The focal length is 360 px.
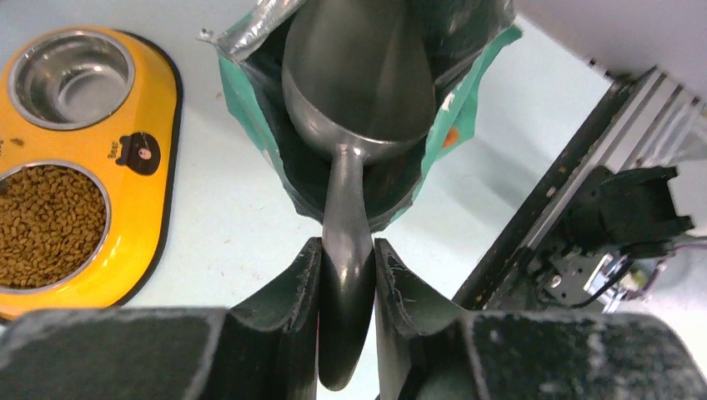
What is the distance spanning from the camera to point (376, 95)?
155 mm

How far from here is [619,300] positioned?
1.466 ft

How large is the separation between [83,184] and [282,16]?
36.7cm

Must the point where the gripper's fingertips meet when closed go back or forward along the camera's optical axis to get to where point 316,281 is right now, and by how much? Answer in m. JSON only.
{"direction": "back", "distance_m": 0.053}

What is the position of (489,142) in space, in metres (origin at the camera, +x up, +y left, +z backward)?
(0.081, -0.185, -0.495)

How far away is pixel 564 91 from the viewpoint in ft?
1.742

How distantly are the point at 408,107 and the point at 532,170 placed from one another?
40.0cm

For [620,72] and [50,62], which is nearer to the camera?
[50,62]

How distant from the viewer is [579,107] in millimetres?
526

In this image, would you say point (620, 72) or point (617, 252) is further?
point (620, 72)

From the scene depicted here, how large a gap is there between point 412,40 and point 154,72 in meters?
0.395

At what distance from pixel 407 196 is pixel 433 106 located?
4.2 centimetres

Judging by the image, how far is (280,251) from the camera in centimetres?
42.6

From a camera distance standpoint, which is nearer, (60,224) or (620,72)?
(60,224)

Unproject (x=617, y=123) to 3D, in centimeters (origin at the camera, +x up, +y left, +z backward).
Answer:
(11.3, -38.6, -52.5)

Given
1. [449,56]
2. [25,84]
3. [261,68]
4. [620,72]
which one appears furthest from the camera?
[620,72]

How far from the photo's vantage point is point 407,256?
440mm

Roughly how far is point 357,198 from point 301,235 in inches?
12.12

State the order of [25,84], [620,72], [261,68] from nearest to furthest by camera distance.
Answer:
[261,68]
[25,84]
[620,72]

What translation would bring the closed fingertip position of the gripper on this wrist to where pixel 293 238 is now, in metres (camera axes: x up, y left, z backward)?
(-0.027, 0.073, -0.282)

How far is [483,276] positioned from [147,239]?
400 mm

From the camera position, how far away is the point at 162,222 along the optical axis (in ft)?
1.374

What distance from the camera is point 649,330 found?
36 mm

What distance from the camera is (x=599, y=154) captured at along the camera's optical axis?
0.507 metres

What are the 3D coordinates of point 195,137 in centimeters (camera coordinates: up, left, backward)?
(8.1, 20.4, -45.4)

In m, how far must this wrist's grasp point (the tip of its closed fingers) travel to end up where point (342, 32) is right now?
0.096

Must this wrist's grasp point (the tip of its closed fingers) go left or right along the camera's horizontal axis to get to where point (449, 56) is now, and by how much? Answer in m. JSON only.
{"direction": "right", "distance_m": 0.046}
